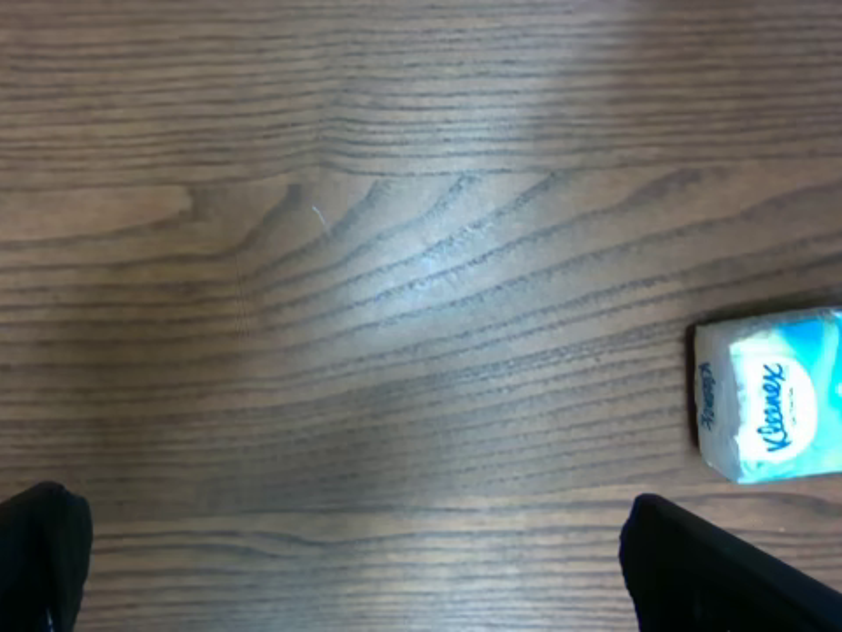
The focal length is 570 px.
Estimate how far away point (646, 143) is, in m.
0.206
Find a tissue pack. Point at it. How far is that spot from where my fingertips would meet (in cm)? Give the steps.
Where the fingertips would meet: at (344, 518), depth ~ 9.5 cm
Tissue pack: at (800, 371), depth ~ 18.5 cm
Ahead = object depth - fingertip depth = 18.5 - 9.5 = 9.0 cm
Right of the fingertips ~ 14.9 cm
Down from the fingertips ~ -1.6 cm
Distance = sqrt(ahead**2 + right**2 + down**2) = sqrt(9.0**2 + 14.9**2 + (-1.6)**2) = 17.5 cm
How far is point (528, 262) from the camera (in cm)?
20.8
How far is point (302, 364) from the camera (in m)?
0.210
